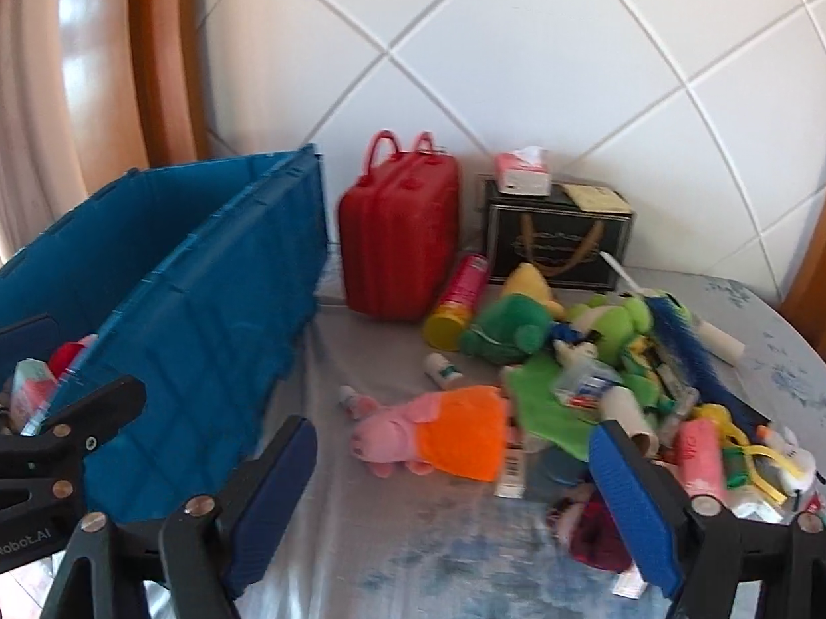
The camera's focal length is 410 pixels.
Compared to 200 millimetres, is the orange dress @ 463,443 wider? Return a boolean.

False

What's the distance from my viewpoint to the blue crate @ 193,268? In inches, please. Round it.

12

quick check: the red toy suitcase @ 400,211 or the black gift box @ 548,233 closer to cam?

red toy suitcase

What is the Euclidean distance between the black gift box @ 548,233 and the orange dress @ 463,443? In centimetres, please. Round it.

44

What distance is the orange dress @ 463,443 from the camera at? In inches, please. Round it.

17

